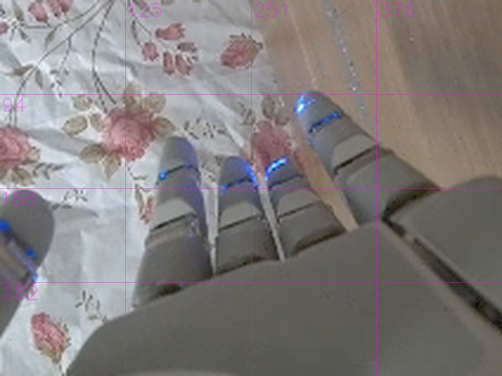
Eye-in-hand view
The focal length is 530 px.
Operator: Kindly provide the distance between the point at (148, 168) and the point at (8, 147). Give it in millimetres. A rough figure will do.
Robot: 147 millimeters
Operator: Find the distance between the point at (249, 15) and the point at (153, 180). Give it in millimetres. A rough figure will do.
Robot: 198 millimeters
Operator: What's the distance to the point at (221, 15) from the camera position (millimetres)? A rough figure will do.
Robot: 567 millimeters
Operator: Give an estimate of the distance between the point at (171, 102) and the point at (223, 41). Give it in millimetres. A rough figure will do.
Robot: 85 millimeters
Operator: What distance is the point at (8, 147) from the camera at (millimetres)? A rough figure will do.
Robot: 533 millimeters
